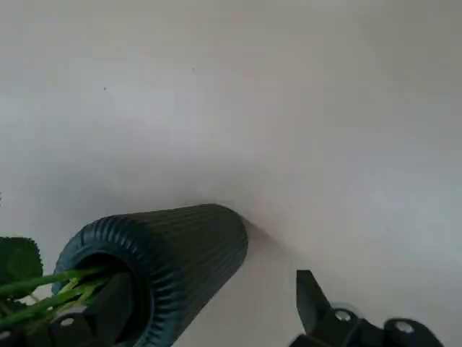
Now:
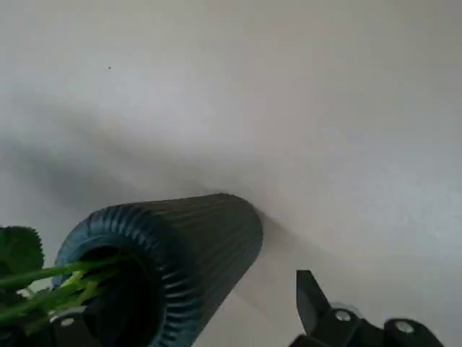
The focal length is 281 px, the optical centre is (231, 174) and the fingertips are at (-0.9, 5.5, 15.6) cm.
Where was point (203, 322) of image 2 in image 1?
[186, 322]
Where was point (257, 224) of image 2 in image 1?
[242, 233]
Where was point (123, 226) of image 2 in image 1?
[111, 237]
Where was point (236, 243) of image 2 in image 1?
[221, 251]
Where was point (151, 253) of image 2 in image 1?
[141, 260]
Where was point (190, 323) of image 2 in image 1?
[174, 323]
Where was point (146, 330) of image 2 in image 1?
[136, 329]
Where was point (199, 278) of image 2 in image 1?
[184, 284]
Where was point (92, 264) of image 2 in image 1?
[87, 272]
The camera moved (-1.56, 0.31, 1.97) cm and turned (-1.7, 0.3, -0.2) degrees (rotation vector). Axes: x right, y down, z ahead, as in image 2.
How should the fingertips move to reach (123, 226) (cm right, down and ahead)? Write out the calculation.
Match in image 1: (111, 237)
Lens distortion: small
Corrected for the turn = (111, 237) rotated by (1.7, -0.3, 0.2) degrees = (110, 228)
Disparity in x = 110 - 123 = -13 px
Pixels from centre = 110 - 231 = -121 px
Depth = (focal length * move right - pixels from centre * move ahead) / disparity = (281 * (-1.56) - (-121) * 1.97) / (-13) = (-438.36 - (-238.37)) / (-13) = -199.99 / (-13) = 15.4 cm
Right of the camera = (x - centre x) * depth / focal length = (123 - 231) * 15.4 / 281 = -5.9 cm
Down from the camera = (y - centre y) * depth / focal length = (226 - 174) * 15.4 / 281 = 2.8 cm
From the fingertips = (right, down, depth) - fingertips = (-5.9, 2.8, 15.4) - (-0.9, 5.5, 15.6) = (-5.0, -2.7, -0.2) cm
Between the fingers? no
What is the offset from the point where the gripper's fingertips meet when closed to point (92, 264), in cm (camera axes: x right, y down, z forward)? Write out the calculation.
Match in image 1: (87, 272)
Lens distortion: small
Corrected for the turn = (87, 272) rotated by (1.7, -0.3, 0.2) degrees = (86, 262)
Disparity in x = 86 - 92 = -6 px, too small to triangulate
Depth ~ 15.1 cm
Right of the camera = (x - centre x) * depth / focal length = (92 - 231) * 15.1 / 281 = -7.5 cm
Down from the camera = (y - centre y) * depth / focal length = (264 - 174) * 15.1 / 281 = 4.8 cm
From the fingertips = (right, down, depth) - fingertips = (-7.5, 4.8, 15.1) - (-0.9, 5.5, 15.6) = (-6.6, -0.7, -0.5) cm
Between the fingers? no
